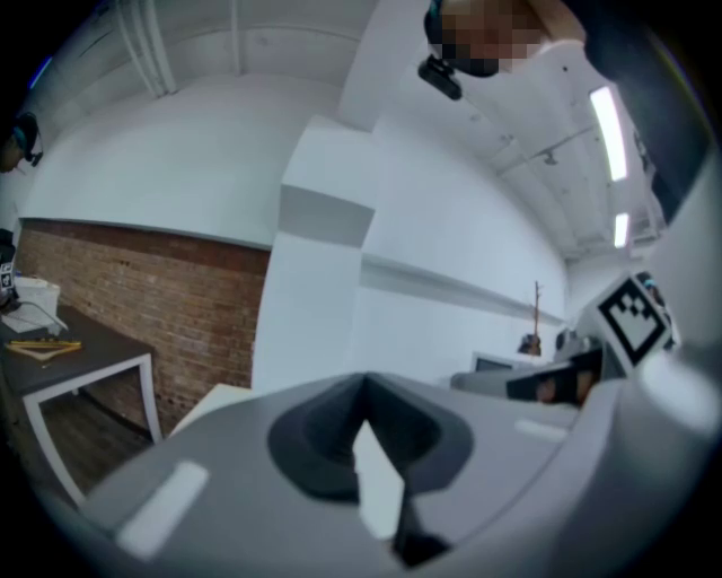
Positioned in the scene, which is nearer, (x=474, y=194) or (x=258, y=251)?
(x=258, y=251)

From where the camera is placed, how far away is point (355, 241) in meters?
0.776

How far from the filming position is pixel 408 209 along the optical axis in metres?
0.995

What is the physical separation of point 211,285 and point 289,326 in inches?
20.46

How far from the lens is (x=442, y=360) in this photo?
44.52 inches

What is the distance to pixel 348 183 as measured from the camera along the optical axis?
2.138ft

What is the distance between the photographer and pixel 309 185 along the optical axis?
0.595m

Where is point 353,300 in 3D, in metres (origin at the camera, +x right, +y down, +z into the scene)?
(-0.038, 0.056, 0.769)

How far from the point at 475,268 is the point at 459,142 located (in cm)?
160.9

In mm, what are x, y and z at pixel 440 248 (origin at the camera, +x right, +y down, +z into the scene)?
(512, -260, 1038)

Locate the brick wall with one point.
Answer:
(168,305)

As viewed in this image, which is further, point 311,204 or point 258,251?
point 258,251

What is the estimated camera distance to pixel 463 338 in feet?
3.996

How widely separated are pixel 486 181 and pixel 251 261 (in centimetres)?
240.9

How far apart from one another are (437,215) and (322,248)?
2.797 feet

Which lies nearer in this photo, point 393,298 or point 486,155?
point 393,298

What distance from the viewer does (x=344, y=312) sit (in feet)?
2.460

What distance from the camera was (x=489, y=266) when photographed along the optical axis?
4.034 ft
